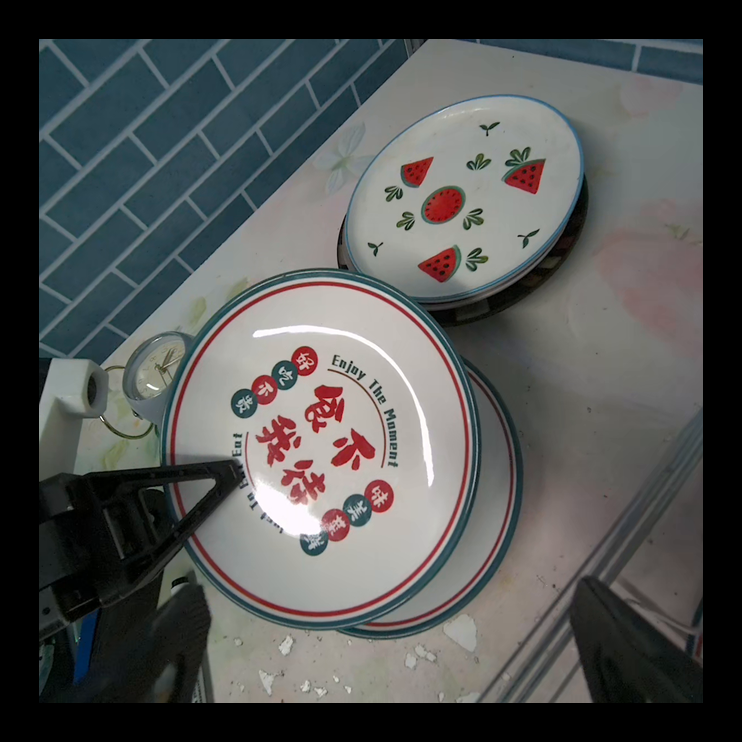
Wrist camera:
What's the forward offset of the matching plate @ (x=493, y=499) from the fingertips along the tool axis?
123 millimeters
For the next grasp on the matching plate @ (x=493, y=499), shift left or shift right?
right
